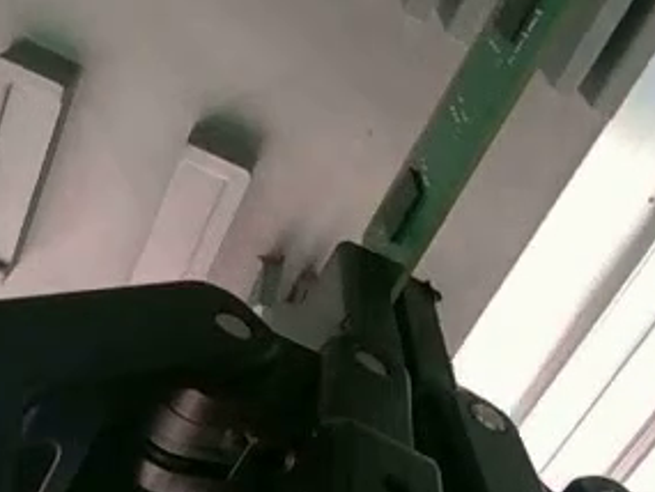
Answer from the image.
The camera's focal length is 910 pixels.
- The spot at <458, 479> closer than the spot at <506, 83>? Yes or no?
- Yes.
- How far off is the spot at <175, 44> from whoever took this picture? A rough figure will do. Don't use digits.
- Two hundred twenty-one millimetres.
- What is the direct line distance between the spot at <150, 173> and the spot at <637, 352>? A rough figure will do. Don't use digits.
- One hundred forty-four millimetres.
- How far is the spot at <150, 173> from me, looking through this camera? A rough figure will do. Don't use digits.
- Two hundred thirty-three millimetres.
